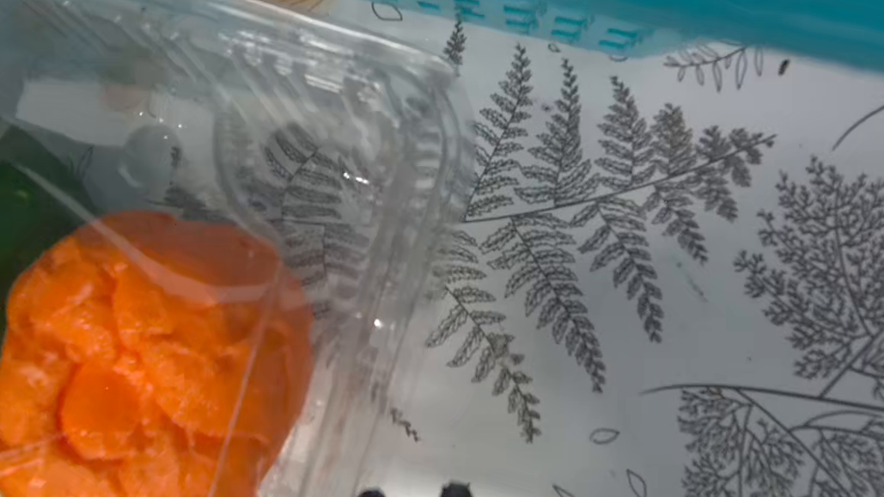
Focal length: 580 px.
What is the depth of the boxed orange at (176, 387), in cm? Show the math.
Physical size ~ 6.1 cm
Opposite edges: (1, 354), (301, 411)
Apparent size = sqrt((301 - 1)**2 + (411 - 354)**2) = 305 px
Distance from the camera = focal length * physical size / apparent size = 580 * 6.1 / 305 = 11.6 cm
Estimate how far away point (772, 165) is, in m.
0.142
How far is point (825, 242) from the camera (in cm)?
13.8
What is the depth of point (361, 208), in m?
0.156
